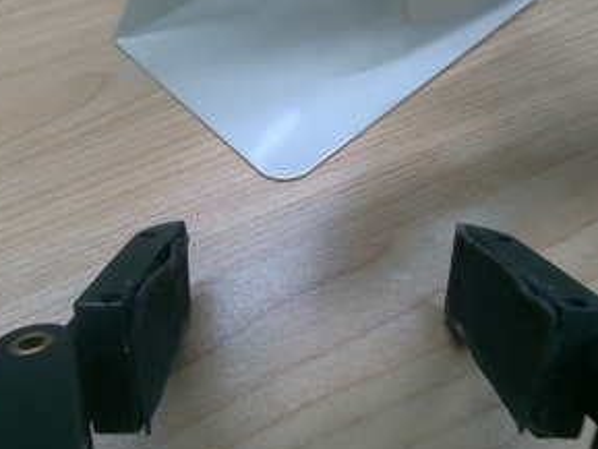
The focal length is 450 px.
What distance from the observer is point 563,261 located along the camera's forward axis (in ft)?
0.383

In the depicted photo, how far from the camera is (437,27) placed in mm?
163

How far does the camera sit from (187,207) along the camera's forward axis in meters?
0.120

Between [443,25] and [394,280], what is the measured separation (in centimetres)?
10.3

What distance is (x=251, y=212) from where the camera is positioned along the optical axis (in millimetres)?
120

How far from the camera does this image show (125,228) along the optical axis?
0.115 meters

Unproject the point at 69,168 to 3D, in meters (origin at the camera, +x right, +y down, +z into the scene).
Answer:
(-0.065, -0.016, 0.124)

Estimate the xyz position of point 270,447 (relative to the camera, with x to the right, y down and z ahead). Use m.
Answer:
(-0.006, 0.046, 0.091)

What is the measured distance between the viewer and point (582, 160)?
0.440ft

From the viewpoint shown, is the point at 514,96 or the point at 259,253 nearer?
the point at 259,253

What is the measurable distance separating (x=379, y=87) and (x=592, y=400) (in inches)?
4.24

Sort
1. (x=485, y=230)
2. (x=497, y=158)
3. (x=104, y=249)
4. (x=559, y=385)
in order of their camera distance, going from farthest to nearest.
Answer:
(x=497, y=158) > (x=104, y=249) > (x=485, y=230) > (x=559, y=385)

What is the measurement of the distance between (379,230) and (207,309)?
0.048 metres

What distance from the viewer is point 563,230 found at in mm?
121

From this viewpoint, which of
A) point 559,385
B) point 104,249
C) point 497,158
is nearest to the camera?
point 559,385

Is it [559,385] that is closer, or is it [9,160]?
[559,385]

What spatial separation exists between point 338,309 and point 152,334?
0.048 meters

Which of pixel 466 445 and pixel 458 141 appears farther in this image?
pixel 458 141

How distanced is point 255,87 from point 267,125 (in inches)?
0.65

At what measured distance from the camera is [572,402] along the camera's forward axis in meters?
0.066

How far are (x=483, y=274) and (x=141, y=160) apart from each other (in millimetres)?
94

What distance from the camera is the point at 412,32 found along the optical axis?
0.528ft

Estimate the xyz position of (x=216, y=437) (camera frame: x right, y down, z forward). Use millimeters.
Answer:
(-17, 44, 91)
